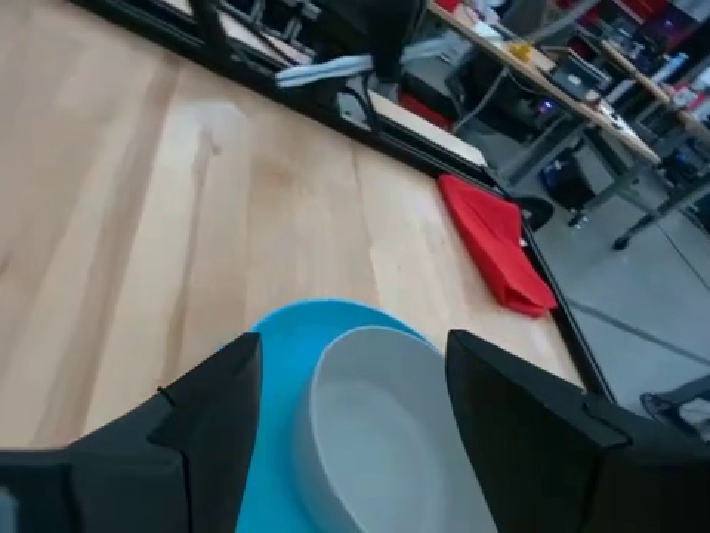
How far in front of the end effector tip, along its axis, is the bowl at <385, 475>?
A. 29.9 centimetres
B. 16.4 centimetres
B
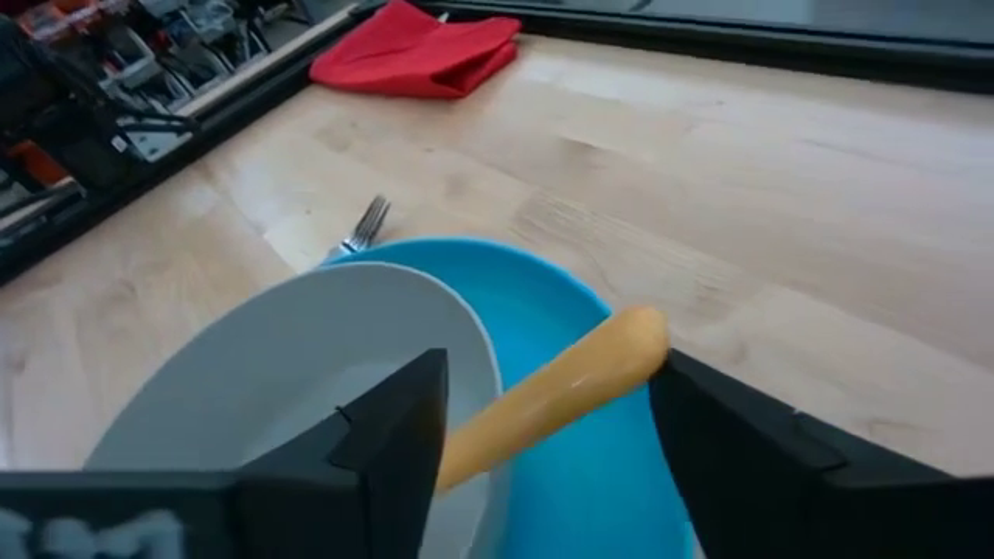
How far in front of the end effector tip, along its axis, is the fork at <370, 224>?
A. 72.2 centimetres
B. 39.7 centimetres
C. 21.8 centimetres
C
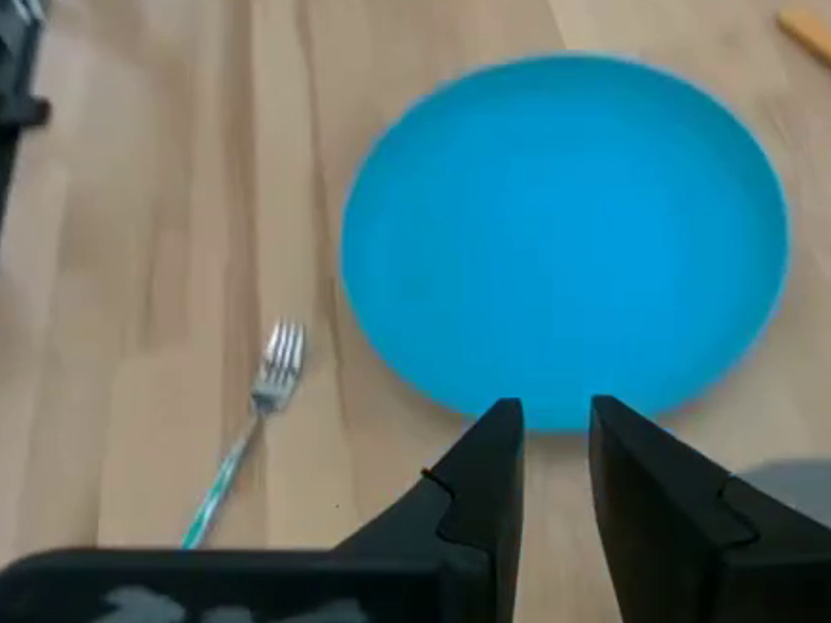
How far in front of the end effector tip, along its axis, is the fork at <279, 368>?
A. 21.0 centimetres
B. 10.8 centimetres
A
